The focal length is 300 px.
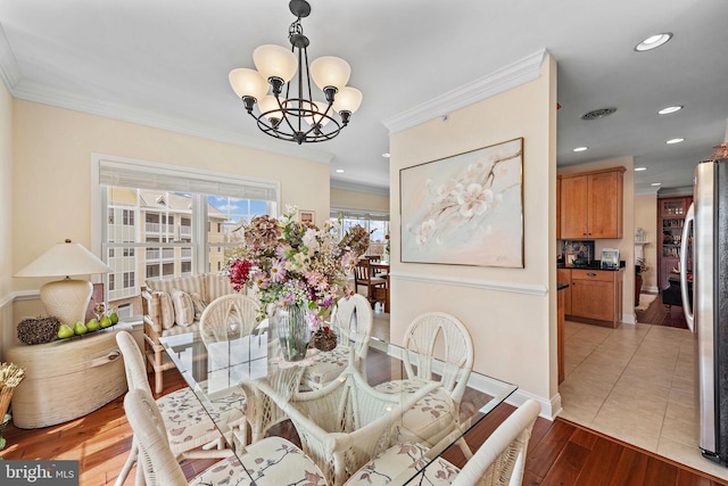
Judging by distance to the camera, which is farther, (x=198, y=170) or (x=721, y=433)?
(x=198, y=170)

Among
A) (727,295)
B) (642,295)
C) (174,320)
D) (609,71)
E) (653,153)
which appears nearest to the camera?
(727,295)

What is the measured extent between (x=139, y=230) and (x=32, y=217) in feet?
2.57

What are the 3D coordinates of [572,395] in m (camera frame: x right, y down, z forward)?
(1.74, 1.27, 2.49)

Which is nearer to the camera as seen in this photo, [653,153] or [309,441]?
[309,441]

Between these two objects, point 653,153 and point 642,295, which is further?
point 642,295

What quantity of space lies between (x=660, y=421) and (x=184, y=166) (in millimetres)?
4793

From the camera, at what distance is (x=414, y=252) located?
310cm

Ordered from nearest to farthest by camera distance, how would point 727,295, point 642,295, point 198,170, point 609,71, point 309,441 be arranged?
1. point 309,441
2. point 727,295
3. point 609,71
4. point 198,170
5. point 642,295

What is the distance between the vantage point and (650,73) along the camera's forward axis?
2377mm

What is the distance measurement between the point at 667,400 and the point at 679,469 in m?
0.97

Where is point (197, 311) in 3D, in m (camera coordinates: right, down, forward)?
(-1.72, 0.70, 3.08)

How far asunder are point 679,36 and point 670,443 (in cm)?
263

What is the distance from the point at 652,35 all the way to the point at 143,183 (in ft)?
14.3

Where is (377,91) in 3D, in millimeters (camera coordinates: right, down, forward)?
(117, -1351, 2666)

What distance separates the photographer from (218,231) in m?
3.77

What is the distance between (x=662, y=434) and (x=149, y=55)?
4408 mm

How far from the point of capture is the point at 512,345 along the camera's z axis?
7.81 ft

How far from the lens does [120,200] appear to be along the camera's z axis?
3.06m

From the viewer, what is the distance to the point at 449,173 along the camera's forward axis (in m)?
2.77

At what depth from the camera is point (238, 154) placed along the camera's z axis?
3.75 metres

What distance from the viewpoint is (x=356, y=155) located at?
462cm

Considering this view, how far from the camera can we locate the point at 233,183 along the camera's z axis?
12.2 ft
